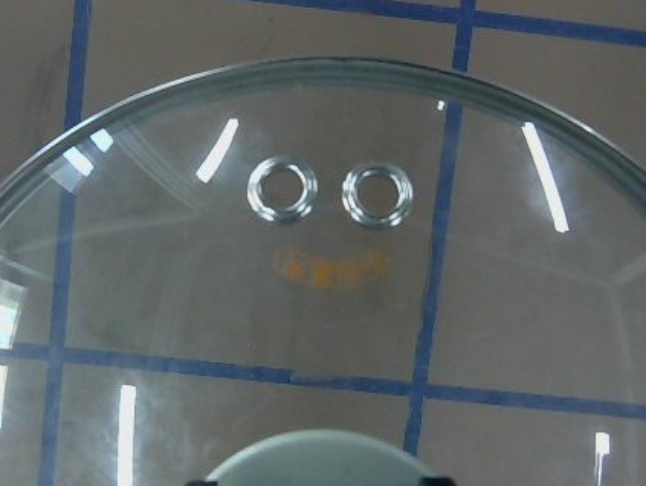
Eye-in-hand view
Q: What depth would a depth sensor at the camera report for the point at (368, 6) (centimetres)? A rough figure will do. Format: JSON
A: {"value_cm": 44}
Q: distance from camera to the point at (300, 326) (centimetres)? A rough figure will do. Format: JSON
A: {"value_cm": 42}
Q: Estimate how far from the lens the point at (458, 427) is. Answer in centimetres. A rough figure will do. Format: JSON
A: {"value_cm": 46}
